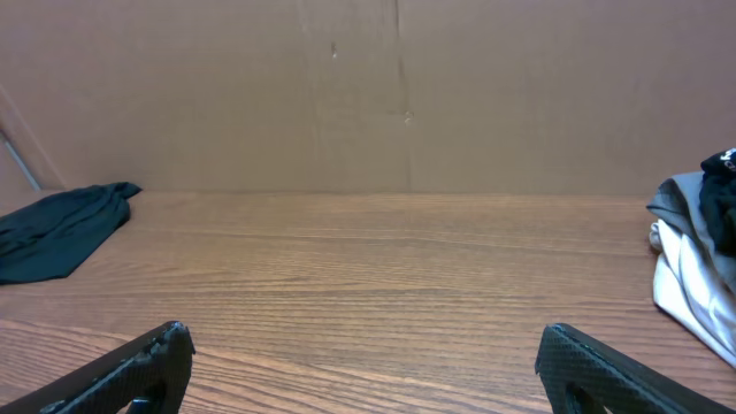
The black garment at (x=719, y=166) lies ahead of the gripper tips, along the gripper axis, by 10.1 inches.
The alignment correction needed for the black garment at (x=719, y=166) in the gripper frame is 12.8 inches to the right and 1.5 inches down.
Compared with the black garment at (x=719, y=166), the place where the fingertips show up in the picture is lower.
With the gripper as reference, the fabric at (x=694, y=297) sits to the right.
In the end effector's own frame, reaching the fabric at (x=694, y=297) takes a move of 11.1 inches to the right, 5.2 inches down and 7.3 inches forward.
